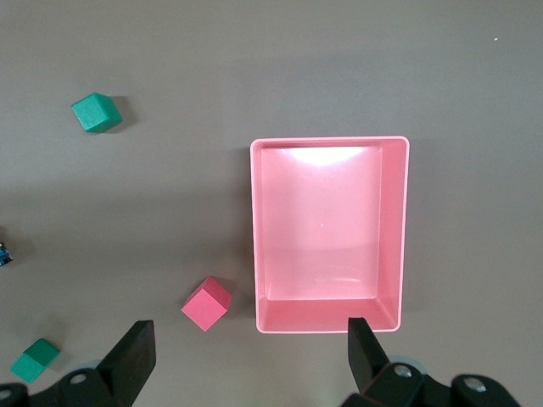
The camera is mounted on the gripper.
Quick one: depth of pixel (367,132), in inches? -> I'd estimate 23.0 in.
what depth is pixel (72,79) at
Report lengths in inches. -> Somewhere near 22.9 in.
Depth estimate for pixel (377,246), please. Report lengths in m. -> It's 0.617 m away.
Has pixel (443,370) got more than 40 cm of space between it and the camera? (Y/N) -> Y
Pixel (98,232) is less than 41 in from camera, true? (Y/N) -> Y
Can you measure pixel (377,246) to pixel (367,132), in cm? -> About 21.1 cm apart.
